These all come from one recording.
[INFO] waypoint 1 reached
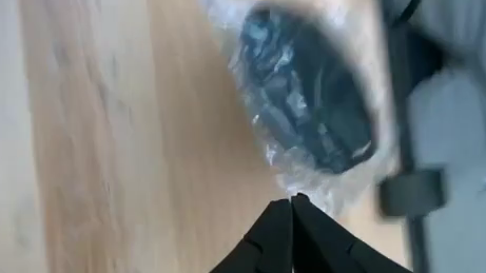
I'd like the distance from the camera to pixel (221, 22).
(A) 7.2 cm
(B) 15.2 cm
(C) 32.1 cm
B
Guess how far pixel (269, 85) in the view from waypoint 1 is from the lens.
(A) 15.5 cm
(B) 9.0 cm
A
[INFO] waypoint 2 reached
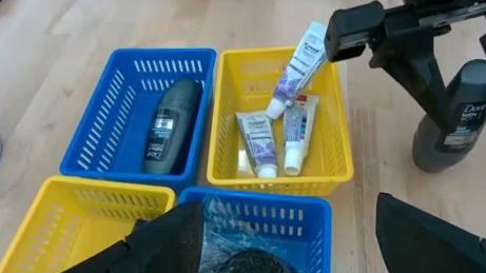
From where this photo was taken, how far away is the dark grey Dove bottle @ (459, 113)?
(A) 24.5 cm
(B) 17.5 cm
A
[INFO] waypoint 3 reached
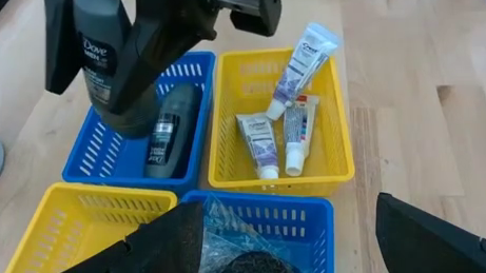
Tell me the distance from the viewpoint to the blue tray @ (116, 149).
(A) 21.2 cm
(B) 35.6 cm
B
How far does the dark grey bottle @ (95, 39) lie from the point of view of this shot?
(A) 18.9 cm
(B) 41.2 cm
A
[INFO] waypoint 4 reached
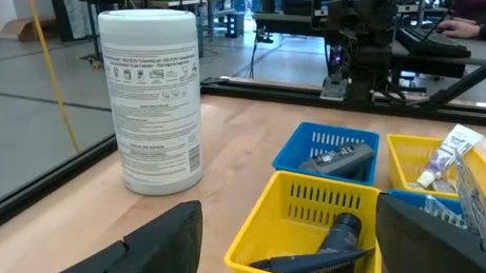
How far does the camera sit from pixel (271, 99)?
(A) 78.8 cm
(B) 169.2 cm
A
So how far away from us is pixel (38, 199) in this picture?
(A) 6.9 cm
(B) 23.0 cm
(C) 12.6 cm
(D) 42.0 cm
D
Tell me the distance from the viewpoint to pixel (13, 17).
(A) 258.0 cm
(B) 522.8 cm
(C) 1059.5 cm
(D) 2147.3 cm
B
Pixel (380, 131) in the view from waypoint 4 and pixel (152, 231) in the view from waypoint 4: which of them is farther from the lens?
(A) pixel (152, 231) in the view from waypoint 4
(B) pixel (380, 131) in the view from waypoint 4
B
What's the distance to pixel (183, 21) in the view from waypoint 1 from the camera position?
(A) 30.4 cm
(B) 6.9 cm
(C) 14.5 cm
C
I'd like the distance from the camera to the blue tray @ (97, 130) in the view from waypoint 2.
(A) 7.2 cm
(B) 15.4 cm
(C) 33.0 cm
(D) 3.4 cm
C
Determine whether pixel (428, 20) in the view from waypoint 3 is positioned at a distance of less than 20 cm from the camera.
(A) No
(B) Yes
A
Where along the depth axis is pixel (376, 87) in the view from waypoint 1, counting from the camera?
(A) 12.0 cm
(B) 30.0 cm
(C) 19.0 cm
C
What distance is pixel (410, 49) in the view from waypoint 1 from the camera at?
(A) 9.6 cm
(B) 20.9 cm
B
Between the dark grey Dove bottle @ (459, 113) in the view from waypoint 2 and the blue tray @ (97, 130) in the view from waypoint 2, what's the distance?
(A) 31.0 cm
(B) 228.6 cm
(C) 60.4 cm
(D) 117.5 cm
A
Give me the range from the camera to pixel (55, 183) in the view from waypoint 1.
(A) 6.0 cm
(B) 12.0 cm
B
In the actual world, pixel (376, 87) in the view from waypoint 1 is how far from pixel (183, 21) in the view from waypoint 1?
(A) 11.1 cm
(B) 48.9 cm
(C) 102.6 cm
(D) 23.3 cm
A
